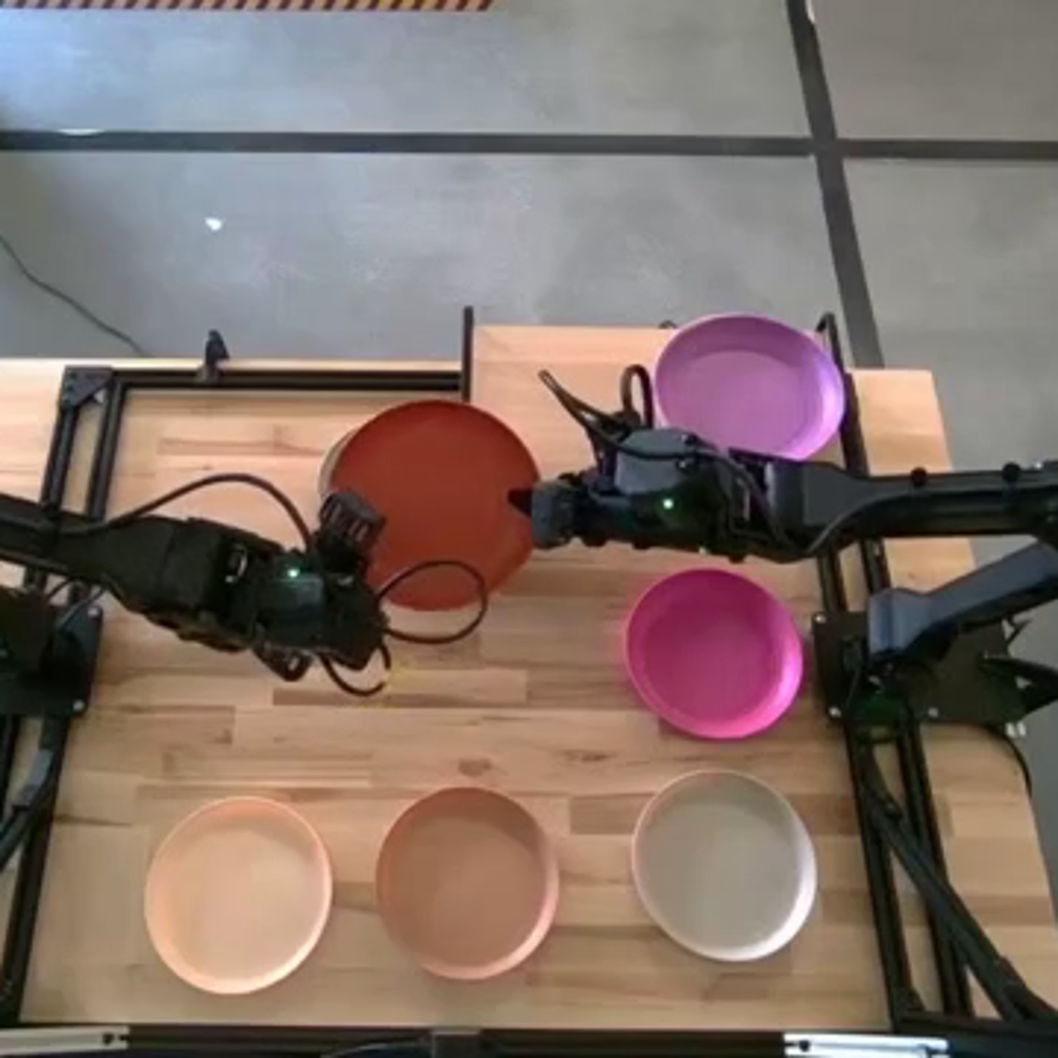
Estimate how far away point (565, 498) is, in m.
0.76
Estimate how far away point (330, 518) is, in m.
0.78
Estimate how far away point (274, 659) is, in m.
0.83
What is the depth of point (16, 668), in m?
0.92
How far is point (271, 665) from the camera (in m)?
0.83
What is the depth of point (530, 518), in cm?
76.6
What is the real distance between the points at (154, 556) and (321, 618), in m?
0.12
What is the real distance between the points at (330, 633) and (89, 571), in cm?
17.3
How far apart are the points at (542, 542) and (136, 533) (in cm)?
31.4
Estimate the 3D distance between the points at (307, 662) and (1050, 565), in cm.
61.8
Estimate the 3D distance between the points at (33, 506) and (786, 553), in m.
0.55
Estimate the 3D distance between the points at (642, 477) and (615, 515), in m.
0.09
